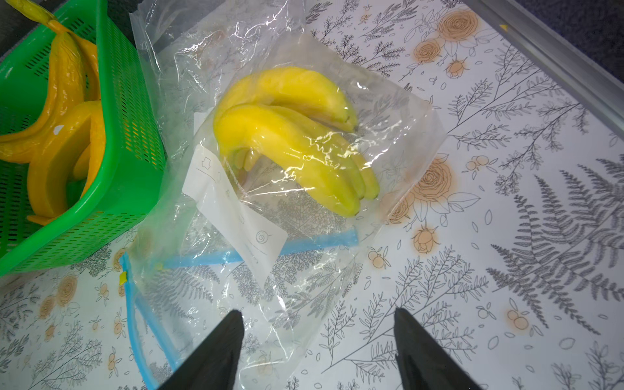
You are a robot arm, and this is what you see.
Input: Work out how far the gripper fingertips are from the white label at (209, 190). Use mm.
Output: 160 mm.
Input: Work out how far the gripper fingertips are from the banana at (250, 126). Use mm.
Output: 145 mm.
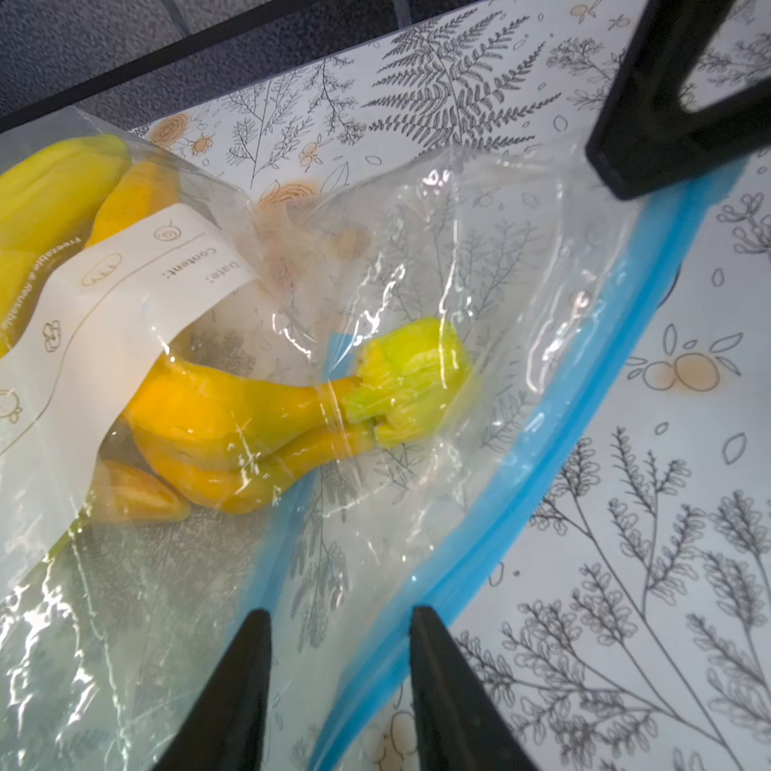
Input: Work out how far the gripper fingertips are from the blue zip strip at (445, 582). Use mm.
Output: 56 mm.
